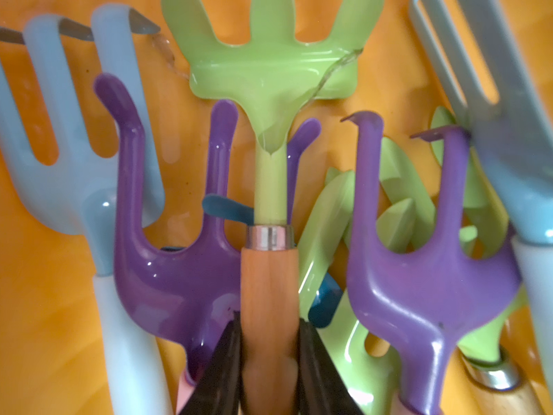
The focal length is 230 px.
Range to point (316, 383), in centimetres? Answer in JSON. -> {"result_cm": 6.4}
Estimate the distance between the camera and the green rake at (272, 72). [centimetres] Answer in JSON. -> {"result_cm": 9.4}
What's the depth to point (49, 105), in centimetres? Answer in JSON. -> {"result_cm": 8.3}
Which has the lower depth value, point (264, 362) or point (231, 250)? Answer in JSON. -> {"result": "point (264, 362)"}
